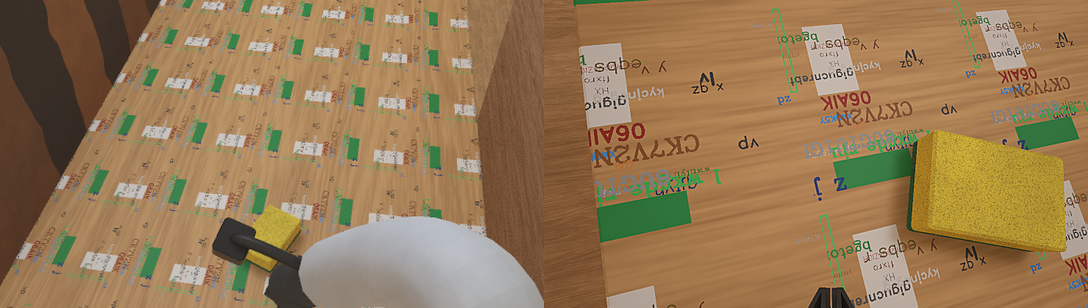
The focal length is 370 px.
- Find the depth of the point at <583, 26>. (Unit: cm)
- About 24.3 centimetres.
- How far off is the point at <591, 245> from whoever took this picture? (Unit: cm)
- It's about 82.9 centimetres away.
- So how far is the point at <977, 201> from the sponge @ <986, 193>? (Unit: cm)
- My estimate is 0.9 centimetres.
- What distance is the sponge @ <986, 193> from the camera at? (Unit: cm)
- Around 23.7 centimetres.
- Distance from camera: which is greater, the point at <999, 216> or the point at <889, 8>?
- The point at <889, 8>, I'd say.
